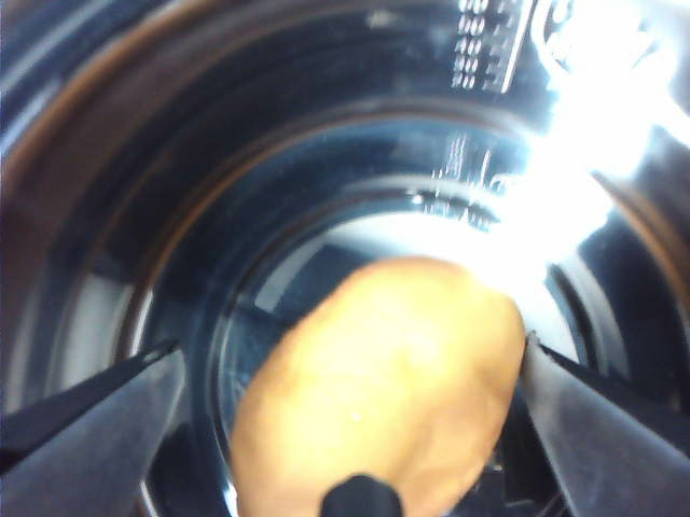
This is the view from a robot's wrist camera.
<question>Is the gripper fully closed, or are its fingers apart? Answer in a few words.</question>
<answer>Open, fingers apart</answer>
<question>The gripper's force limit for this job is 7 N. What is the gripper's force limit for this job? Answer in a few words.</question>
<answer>7 N</answer>
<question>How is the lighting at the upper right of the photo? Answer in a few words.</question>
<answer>Very bright, with strong glare</answer>
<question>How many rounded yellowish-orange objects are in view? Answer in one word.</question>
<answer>One</answer>
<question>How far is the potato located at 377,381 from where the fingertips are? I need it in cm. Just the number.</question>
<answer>3.4</answer>
